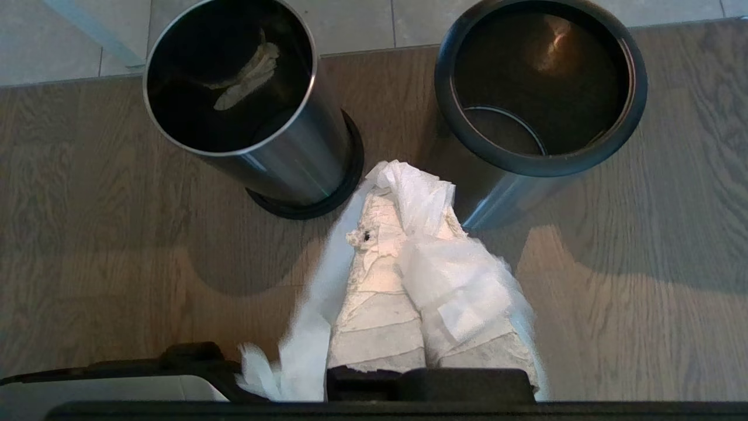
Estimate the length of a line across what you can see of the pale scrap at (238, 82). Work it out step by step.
Actual span ~ 12.6 cm
Edges: (215, 109), (274, 44)
Span in the image = sqrt((274 - 215)**2 + (109 - 44)**2) = 88 px
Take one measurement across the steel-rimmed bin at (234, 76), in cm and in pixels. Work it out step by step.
Actual span ~ 34.9 cm
Edges: (165, 27), (361, 167)
Span in the image = sqrt((361 - 165)**2 + (167 - 27)**2) = 241 px
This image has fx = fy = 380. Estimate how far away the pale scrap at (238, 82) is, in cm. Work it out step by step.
Distance = focal length * actual span / span in the image = 380 * 12.6 / 88 = 54.4 cm
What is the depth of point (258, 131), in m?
0.646
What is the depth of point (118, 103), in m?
0.751
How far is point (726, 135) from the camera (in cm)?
65.1
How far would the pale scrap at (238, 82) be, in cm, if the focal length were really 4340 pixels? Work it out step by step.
Distance = focal length * actual span / span in the image = 4340 * 12.6 / 88 = 621.4 cm
